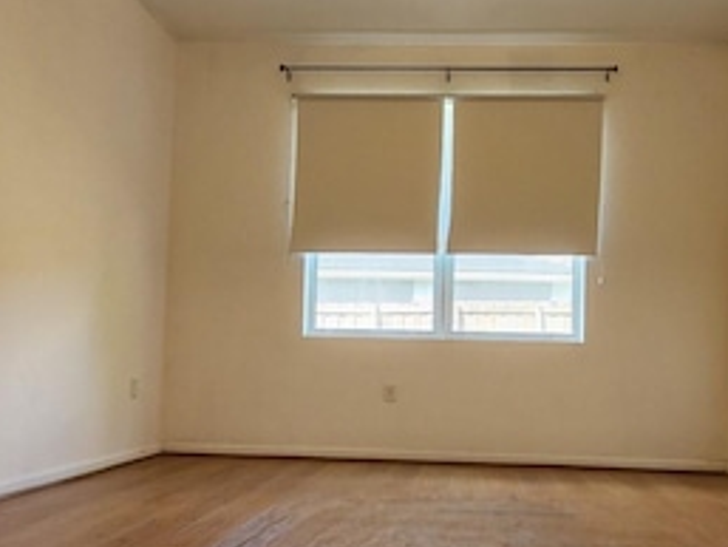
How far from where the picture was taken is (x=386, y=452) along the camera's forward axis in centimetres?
413

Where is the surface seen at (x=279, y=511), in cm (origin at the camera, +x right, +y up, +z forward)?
(-29, -87, 259)

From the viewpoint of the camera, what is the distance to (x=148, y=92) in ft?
13.9

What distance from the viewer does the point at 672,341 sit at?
13.1 feet

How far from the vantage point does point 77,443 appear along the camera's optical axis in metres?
3.45

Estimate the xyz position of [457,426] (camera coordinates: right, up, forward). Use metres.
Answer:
(0.56, -0.90, 4.09)

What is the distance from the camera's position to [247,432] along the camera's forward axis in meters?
4.26

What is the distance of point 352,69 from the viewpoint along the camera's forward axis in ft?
14.4

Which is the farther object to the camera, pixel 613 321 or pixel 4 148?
pixel 613 321

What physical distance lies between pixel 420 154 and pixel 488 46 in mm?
728

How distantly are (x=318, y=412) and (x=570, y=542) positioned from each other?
226 centimetres

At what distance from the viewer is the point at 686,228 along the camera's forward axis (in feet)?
13.3

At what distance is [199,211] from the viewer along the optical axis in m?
4.47

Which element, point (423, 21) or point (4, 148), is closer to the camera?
point (4, 148)

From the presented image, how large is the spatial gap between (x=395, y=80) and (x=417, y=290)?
1.23m

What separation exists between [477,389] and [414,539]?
204 cm

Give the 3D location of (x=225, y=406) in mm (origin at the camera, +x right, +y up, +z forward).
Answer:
(-791, -808, 4305)

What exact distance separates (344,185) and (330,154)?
199 millimetres

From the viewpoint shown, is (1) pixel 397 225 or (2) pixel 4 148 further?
(1) pixel 397 225

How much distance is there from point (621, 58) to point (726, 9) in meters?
0.60

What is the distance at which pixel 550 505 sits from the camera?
276 centimetres
